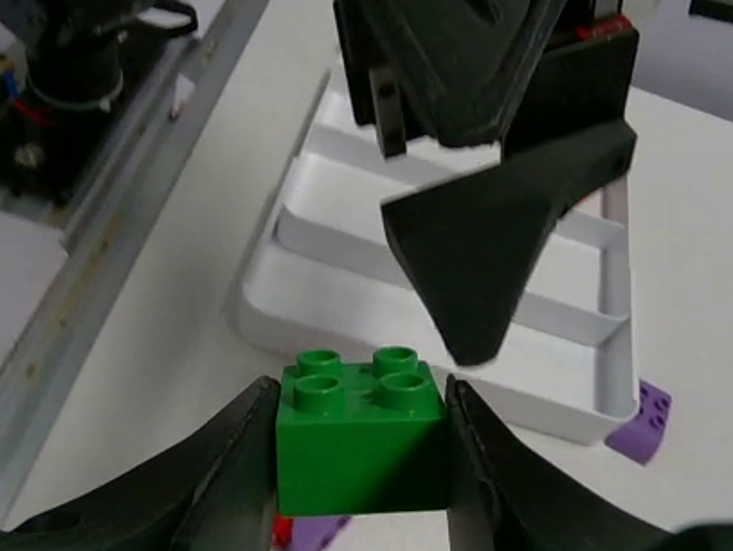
Prompt: Is it the case that the surface at <272, 233> is closer to the camera than the surface at <380, 60>?
a) Yes
b) No
Response: b

Prompt: Is it the case that the surface at <541, 368> is closer to the camera than the surface at <49, 366>?
a) Yes
b) No
Response: b

Prompt: Is it the case that the surface at <265, 431> is closer to the camera than the surface at <49, 355>?
a) Yes
b) No
Response: a

Prompt: Give an estimate of the distance between the surface at <265, 431> and the surface at <272, 233>.
a) 9.8 inches
b) 15.4 inches
c) 24.3 inches
Response: b

Prompt: Please tell me the depth of the surface at <218, 74> as seen from the camera.
a) 24.6 inches
b) 5.1 inches
c) 11.2 inches
d) 2.3 inches
Response: a

Prompt: need distance the surface at <380, 60> to the surface at <49, 355>
a) 52.6 inches
b) 12.7 inches
c) 25.8 inches
d) 106.9 inches
Response: b

